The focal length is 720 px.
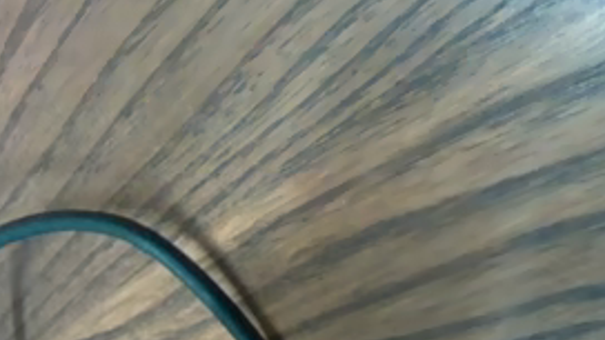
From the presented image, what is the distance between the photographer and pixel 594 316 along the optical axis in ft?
0.307

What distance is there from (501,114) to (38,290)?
0.405 feet

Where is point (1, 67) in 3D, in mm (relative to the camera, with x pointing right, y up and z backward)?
(-59, 20, -152)

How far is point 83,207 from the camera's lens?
0.152 metres

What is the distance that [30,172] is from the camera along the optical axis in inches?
6.25

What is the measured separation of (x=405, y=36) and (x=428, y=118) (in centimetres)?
1.2

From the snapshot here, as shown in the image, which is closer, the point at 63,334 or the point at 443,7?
the point at 443,7

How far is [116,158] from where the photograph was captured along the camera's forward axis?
0.462 ft

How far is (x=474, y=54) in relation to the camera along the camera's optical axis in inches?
3.63

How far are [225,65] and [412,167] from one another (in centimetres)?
3.5

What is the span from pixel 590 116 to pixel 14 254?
0.448 ft

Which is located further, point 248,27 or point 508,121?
point 248,27

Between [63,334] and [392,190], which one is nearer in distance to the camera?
[392,190]

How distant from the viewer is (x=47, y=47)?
0.142m

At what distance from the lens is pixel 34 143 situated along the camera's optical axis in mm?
154

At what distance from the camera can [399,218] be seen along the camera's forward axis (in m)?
0.107

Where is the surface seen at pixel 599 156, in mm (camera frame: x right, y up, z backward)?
(37, 2, -87)

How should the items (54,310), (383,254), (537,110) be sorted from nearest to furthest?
1. (537,110)
2. (383,254)
3. (54,310)

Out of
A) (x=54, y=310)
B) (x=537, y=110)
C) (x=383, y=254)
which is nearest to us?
(x=537, y=110)

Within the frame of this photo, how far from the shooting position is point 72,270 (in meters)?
0.163

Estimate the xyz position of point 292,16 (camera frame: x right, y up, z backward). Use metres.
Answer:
(-0.001, 0.022, -0.107)

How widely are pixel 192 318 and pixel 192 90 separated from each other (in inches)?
1.87

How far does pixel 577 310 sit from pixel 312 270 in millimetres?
45
